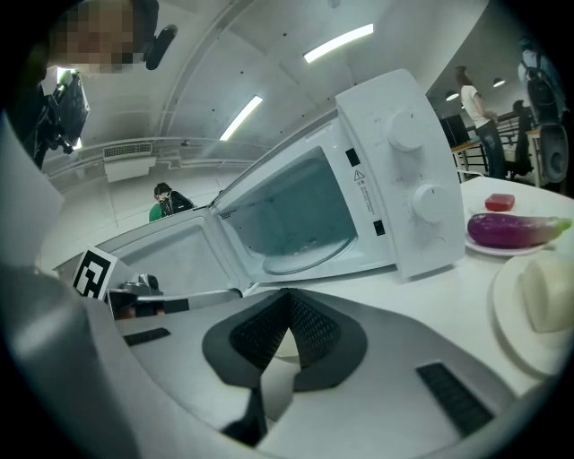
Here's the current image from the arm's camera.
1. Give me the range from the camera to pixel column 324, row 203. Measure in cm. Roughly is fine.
Approx. 44cm
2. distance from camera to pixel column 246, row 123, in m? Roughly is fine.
Approx. 3.04m
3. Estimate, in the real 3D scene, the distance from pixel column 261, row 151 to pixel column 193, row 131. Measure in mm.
Approx. 2499mm
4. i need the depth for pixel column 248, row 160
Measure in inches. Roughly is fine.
Approx. 153in
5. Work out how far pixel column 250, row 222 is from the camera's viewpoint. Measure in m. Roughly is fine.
Approx. 0.41m
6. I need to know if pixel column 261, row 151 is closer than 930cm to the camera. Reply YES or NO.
YES
